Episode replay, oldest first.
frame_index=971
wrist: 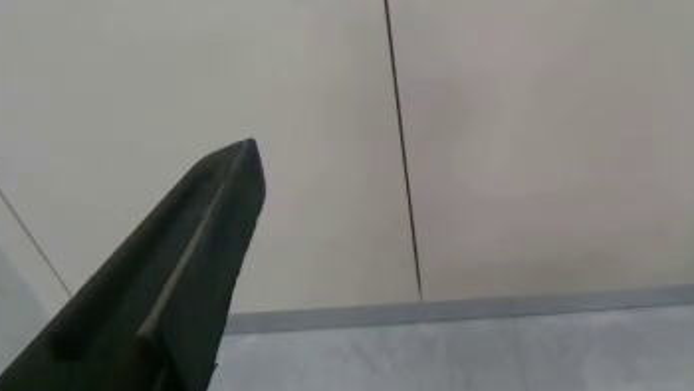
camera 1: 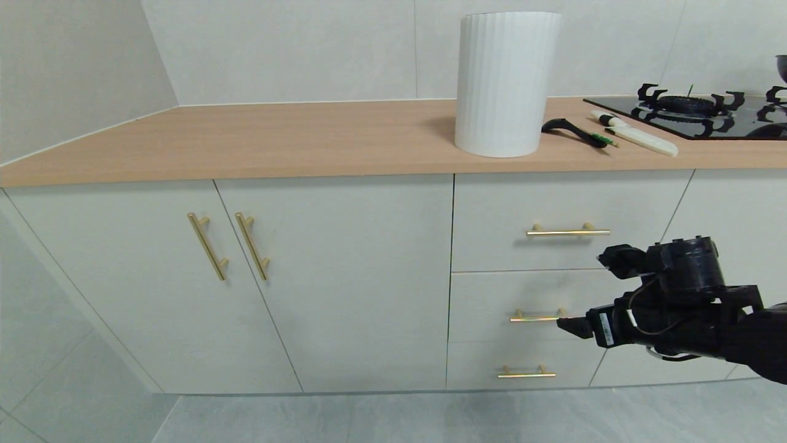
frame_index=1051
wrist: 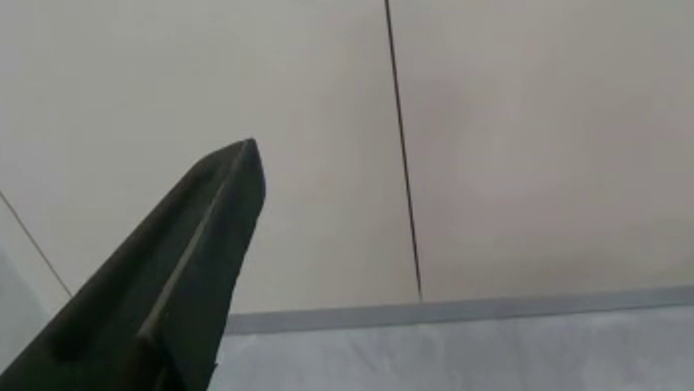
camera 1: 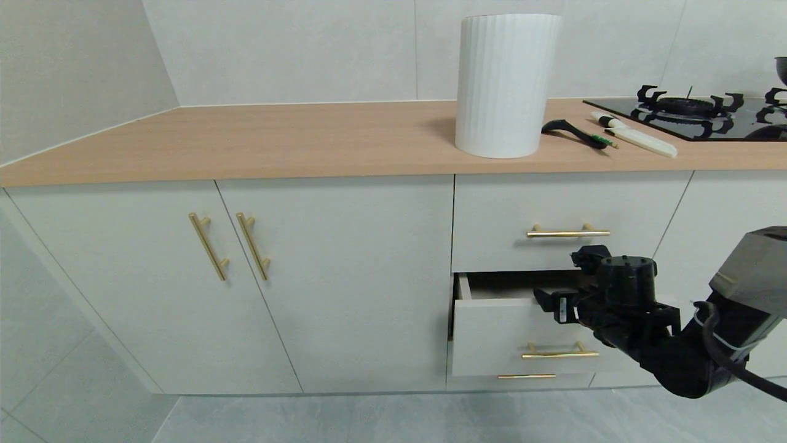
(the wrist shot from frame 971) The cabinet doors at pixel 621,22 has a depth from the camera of 49.8cm.
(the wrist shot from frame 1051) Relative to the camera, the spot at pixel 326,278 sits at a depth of 72.5cm.
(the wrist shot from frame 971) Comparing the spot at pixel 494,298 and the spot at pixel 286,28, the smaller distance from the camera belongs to the spot at pixel 286,28.
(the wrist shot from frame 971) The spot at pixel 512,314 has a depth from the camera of 81.2cm.
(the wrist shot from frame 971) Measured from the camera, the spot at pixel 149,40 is 53.9cm away.
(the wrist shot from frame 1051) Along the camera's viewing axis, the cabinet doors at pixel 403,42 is 52.4cm out.
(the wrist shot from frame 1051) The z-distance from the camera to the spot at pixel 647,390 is 73.3cm.
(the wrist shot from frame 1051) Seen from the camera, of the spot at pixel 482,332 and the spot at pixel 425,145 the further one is the spot at pixel 482,332.
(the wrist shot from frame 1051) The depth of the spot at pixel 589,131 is 57.5cm.
